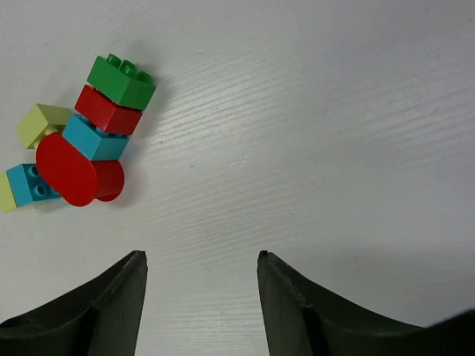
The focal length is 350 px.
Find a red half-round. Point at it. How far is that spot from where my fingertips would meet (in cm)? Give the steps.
Where the fingertips would meet: pixel (200, 258), depth ≈ 14.9 cm
Red half-round: pixel (81, 180), depth ≈ 24.7 cm
Forward = object depth − fingertip depth = 24.7 − 14.9 = 9.8 cm
Right of the fingertips ≈ -8.5 cm
Down from the fingertips ≈ -4.2 cm
Straight-line distance = √(forward² + right² + down²) = √(9.8² + (-8.5)² + (-4.2)²) = 13.6 cm
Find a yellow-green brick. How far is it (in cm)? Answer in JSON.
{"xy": [1, 181], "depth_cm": 28.2}
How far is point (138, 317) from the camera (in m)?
0.135
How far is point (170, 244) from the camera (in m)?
0.261
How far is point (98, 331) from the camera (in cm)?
8.6
